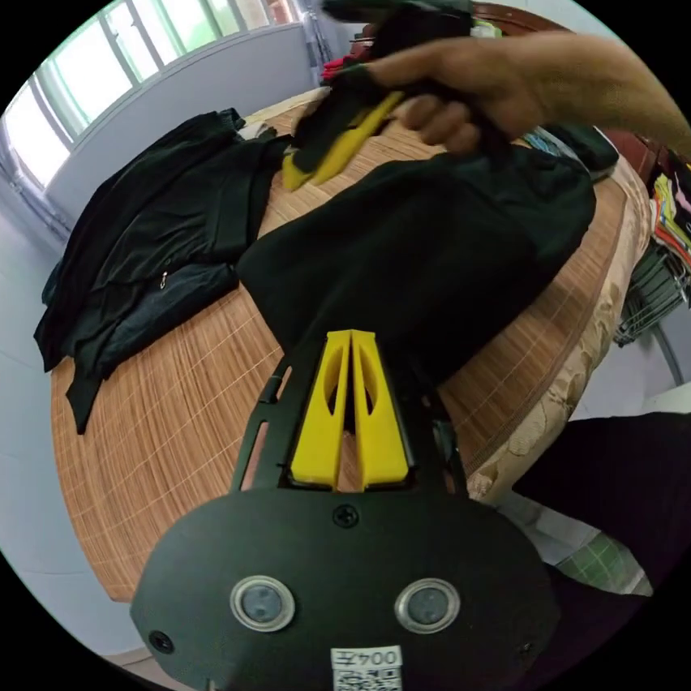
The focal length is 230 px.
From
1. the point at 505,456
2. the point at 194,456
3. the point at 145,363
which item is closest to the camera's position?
the point at 505,456

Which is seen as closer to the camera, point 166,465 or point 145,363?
point 166,465

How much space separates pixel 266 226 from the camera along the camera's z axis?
37.7cm

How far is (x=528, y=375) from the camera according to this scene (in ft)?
0.69

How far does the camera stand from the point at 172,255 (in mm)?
330

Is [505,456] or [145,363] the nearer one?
[505,456]

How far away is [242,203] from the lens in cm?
36.4

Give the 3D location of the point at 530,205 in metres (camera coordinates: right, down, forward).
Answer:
(0.308, -0.229, 0.260)

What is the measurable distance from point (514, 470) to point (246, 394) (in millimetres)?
324

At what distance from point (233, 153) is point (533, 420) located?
2.353ft

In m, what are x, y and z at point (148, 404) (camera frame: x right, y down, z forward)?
(-0.330, 0.101, 0.292)

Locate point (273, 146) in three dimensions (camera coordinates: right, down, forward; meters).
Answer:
(-0.172, -0.474, 0.407)

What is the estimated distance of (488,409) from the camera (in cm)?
21.1

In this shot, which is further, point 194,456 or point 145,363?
point 145,363

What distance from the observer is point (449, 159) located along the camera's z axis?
1.064ft

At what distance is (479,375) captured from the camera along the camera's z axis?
22.6 cm

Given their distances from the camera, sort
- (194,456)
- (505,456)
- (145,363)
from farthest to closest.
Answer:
(145,363), (194,456), (505,456)

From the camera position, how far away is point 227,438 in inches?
9.85

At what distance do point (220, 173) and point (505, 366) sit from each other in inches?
24.46

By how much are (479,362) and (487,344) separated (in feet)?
0.09

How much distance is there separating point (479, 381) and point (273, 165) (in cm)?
60.4

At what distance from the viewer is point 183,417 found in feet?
0.89
